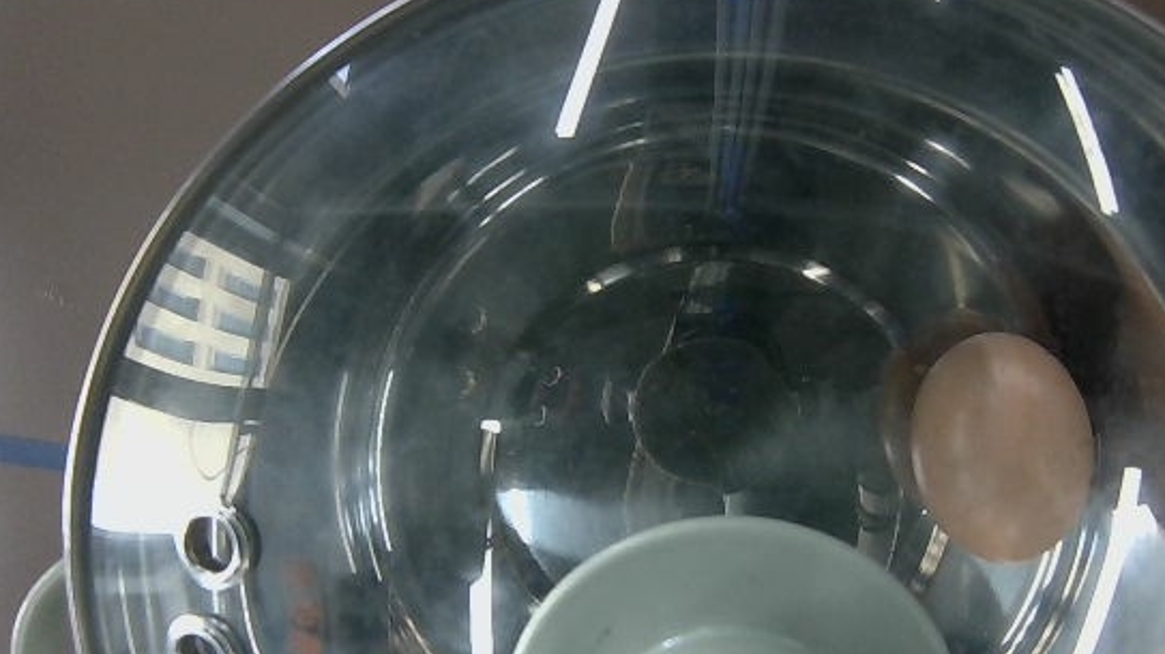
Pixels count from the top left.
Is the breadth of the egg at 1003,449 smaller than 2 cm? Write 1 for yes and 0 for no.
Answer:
0
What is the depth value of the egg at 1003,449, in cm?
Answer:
Its depth is about 23.5 cm.
